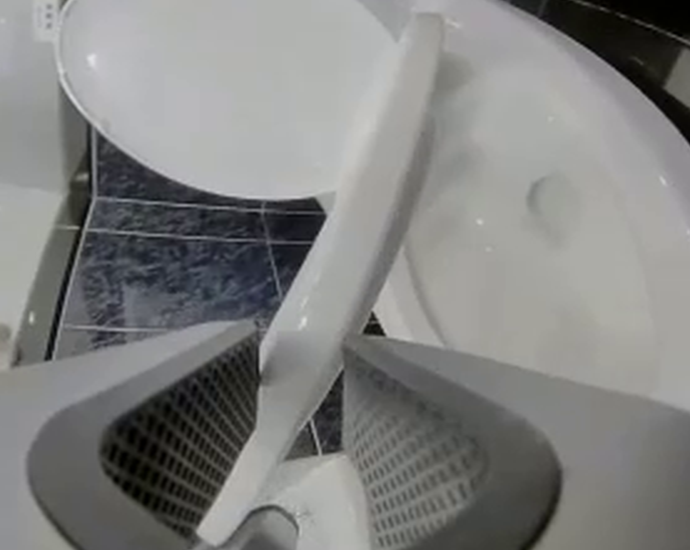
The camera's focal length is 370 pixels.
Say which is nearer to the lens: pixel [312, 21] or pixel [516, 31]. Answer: pixel [516, 31]
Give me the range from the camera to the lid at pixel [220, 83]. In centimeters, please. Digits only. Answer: 41.5
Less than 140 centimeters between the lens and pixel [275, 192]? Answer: Yes.
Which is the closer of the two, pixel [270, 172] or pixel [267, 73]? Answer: pixel [267, 73]
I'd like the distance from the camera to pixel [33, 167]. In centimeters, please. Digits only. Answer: 62.9
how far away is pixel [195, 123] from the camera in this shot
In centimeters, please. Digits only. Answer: 45.2
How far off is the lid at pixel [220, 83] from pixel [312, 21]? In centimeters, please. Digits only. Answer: 14.6
